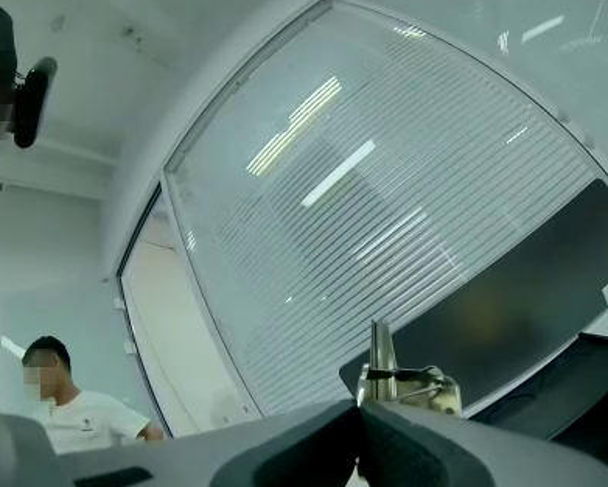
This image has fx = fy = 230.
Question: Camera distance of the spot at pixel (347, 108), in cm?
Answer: 71.6 cm

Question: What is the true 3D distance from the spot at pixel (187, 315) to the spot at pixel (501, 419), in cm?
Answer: 239.3 cm

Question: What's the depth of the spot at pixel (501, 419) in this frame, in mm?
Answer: 185 mm

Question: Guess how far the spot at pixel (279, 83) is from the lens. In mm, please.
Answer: 936 mm

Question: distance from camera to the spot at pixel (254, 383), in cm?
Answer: 72.4 cm

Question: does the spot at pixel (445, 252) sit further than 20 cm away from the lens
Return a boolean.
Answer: true

